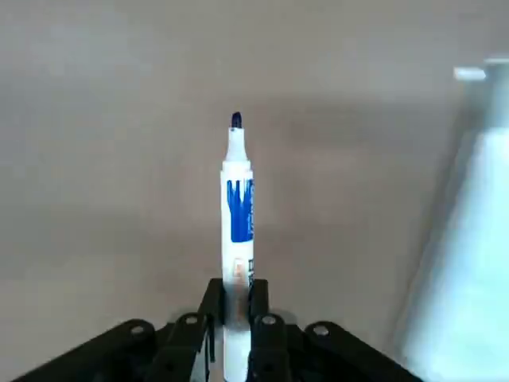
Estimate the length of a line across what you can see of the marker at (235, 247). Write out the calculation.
True size ~ 1.4 cm
Opposite edges: (222, 247), (252, 247)
Size in the image = 252 - 222 = 30 px
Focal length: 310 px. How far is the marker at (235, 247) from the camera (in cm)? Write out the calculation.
Depth = focal length * true size / size in the image = 310 * 1.4 / 30 = 14.5 cm
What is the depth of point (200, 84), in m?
0.203
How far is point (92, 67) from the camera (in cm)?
19.2
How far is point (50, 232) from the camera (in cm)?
22.5
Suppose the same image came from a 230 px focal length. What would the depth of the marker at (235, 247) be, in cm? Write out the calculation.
Depth = focal length * true size / size in the image = 230 * 1.4 / 30 = 10.7 cm
